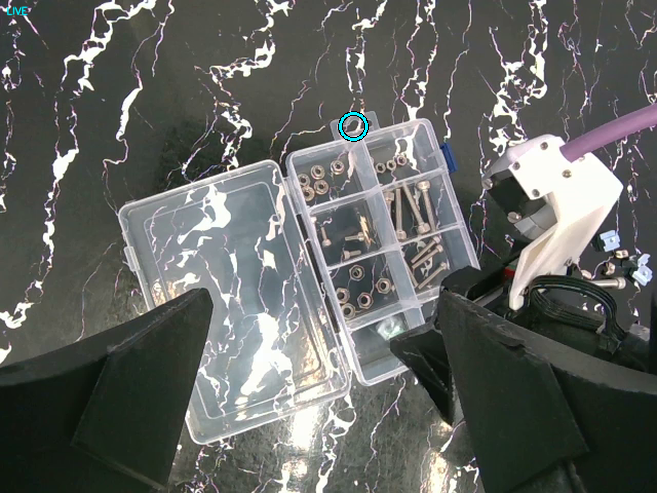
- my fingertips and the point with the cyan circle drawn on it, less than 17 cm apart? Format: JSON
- {"answer": false}
